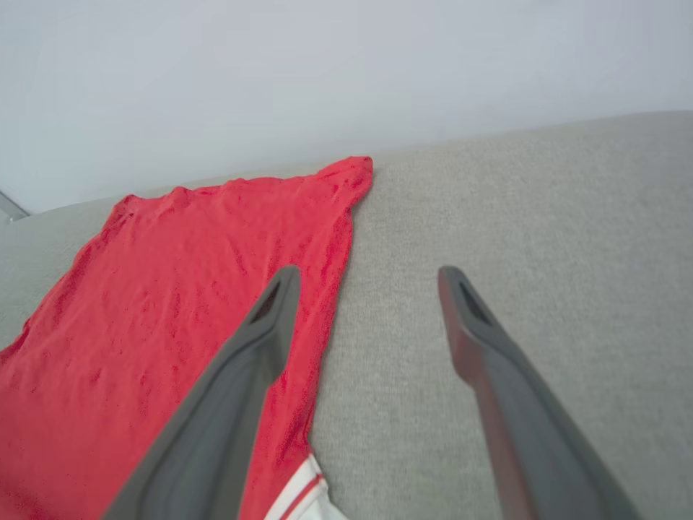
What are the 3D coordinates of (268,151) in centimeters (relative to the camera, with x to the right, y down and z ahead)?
(-14.1, -19.8, 64.4)

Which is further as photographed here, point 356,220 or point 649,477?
point 356,220

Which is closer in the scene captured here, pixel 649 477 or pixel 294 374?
pixel 649 477

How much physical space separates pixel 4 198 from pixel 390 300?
1099 millimetres

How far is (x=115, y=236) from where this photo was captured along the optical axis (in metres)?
0.423

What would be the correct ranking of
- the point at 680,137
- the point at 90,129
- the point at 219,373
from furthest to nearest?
1. the point at 90,129
2. the point at 680,137
3. the point at 219,373

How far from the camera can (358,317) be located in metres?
0.251

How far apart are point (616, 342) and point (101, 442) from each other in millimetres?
341

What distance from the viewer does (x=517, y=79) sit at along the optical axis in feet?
1.569

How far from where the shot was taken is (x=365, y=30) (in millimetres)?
468

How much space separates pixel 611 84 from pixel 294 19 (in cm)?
44.7

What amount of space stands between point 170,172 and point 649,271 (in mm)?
776

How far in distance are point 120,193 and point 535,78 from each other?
841mm

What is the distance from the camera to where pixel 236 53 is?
0.521 metres

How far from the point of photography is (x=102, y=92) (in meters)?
0.608

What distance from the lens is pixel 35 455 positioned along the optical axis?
25.6 centimetres

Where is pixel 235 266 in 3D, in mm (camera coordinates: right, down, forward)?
(-99, 5, 320)

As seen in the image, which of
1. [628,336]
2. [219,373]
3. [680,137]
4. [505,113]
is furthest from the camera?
[505,113]

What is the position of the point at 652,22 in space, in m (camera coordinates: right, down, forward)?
(0.380, -0.295, 0.396)

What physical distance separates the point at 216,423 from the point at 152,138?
736mm

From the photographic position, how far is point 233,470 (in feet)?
0.208

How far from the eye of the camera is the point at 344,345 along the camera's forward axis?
24.0 centimetres

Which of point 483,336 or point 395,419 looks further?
point 395,419
